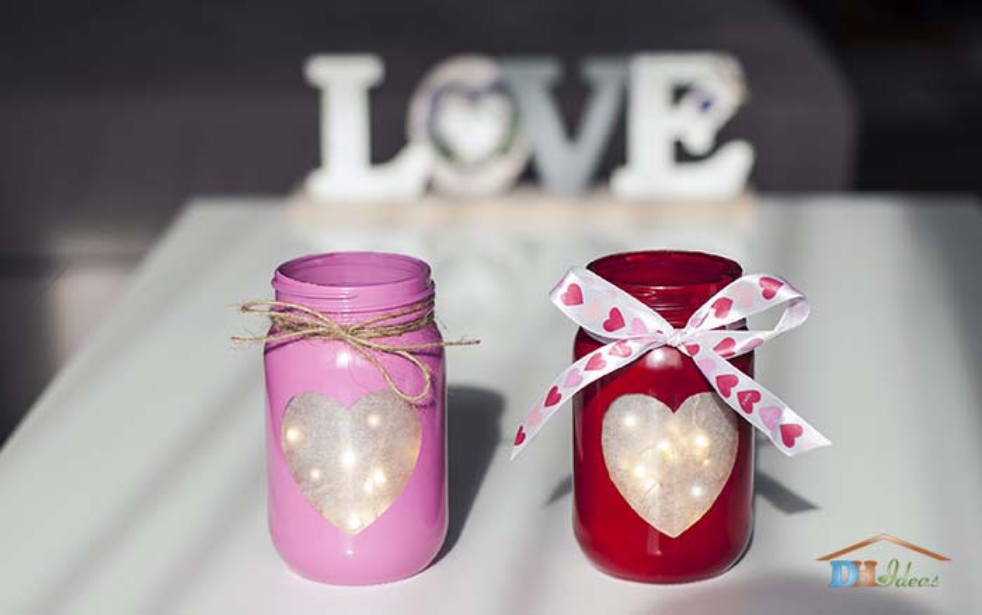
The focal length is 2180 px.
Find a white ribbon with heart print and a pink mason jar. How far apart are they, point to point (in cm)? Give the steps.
White ribbon with heart print: pixel (689, 340), depth ≈ 88.4 cm
Pink mason jar: pixel (358, 424), depth ≈ 89.7 cm
Difference across the image ≈ 13.9 cm
Depth difference = 89.7 − 88.4 = 1.3 cm
Distance = √(difference across the image² + depth difference²) = √(13.9² + 1.3²) = 14.0 cm
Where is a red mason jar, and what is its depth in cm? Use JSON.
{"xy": [662, 440], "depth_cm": 89.3}
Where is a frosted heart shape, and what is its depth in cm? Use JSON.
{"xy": [669, 457], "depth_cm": 89.4}
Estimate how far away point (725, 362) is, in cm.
88.2
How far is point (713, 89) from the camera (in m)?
1.638
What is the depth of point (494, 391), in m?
1.166
